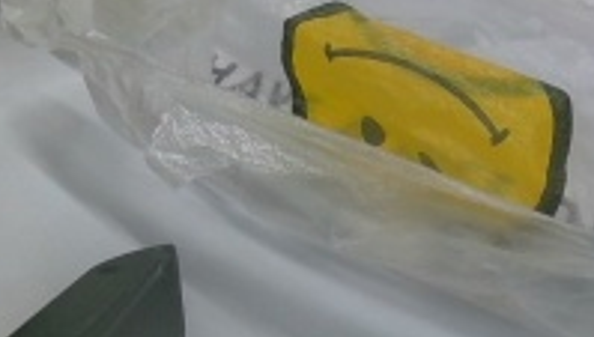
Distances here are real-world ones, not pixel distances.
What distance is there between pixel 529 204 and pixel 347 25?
0.091m

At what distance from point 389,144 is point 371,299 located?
0.053 m

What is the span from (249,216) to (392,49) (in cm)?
8.4

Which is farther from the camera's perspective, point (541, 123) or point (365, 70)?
point (365, 70)

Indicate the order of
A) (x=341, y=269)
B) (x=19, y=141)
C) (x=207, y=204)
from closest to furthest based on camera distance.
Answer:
(x=341, y=269)
(x=207, y=204)
(x=19, y=141)

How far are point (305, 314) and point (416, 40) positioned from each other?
0.097 meters

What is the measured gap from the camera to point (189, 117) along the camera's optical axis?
198 mm

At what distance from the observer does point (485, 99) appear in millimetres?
196

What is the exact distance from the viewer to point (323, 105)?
0.790ft

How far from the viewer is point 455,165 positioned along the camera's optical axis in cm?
20.2

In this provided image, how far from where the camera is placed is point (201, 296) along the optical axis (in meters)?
0.222

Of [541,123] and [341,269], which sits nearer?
[541,123]

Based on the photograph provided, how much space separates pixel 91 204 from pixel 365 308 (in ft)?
0.439

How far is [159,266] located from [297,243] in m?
0.143

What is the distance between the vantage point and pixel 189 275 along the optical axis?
232 mm

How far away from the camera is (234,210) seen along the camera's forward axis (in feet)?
0.844

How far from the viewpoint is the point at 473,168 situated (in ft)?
0.647

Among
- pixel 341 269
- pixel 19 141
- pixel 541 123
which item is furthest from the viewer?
pixel 19 141

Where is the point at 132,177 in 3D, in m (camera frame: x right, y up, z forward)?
(-0.069, -0.005, 0.291)

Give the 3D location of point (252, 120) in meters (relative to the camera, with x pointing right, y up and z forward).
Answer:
(-0.011, 0.013, 0.182)

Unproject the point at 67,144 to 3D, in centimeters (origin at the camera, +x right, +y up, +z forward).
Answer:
(-10.5, 1.0, 32.4)

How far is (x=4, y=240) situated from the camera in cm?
27.1
